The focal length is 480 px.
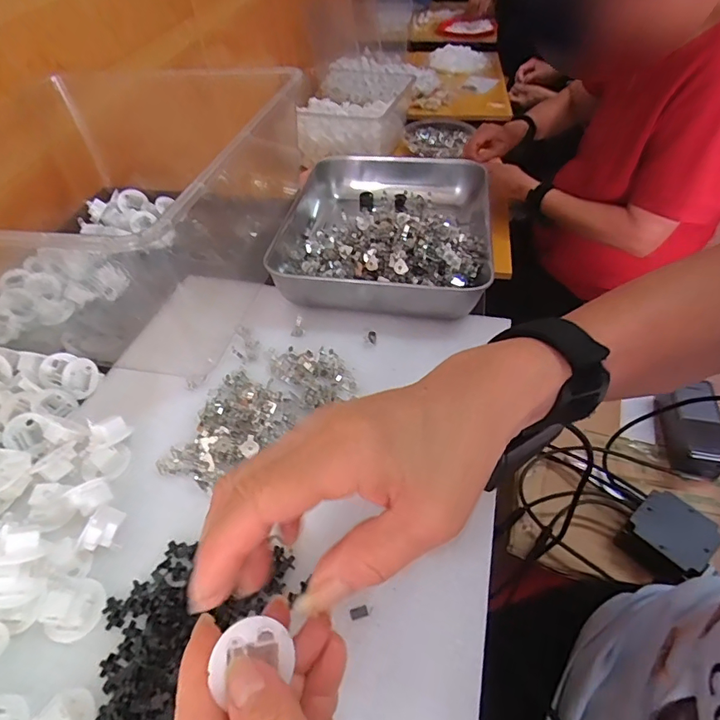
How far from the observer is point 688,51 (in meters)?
0.66

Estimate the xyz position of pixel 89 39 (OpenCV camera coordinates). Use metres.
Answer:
(-0.348, -0.412, 0.617)

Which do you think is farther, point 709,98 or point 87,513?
point 709,98

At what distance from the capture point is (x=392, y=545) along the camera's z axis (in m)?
0.18

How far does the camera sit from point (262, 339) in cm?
41.1

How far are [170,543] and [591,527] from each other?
0.50 m

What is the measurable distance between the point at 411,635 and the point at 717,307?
9.67 inches

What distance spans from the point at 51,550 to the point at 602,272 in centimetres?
96.1

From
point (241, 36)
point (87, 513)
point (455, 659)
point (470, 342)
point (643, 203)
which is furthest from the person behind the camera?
point (241, 36)

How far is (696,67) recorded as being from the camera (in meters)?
0.67

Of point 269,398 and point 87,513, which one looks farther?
point 269,398

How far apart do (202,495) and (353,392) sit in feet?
0.43

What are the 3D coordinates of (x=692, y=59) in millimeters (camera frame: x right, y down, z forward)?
(462, -418, 668)

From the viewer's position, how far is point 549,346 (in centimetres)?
22.7

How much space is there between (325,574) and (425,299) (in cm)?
26.2

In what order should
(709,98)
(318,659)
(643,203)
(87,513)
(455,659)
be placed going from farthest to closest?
(643,203) > (709,98) > (87,513) > (455,659) > (318,659)

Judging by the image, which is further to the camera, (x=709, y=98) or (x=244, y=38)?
(x=244, y=38)

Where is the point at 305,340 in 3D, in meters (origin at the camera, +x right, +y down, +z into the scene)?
(-0.047, -0.017, 0.413)

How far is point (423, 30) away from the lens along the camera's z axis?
2.07 m

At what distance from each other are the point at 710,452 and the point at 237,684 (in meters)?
0.64

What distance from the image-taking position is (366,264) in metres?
0.43

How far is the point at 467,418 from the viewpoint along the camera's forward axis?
0.655 feet

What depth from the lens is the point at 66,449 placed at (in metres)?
0.33
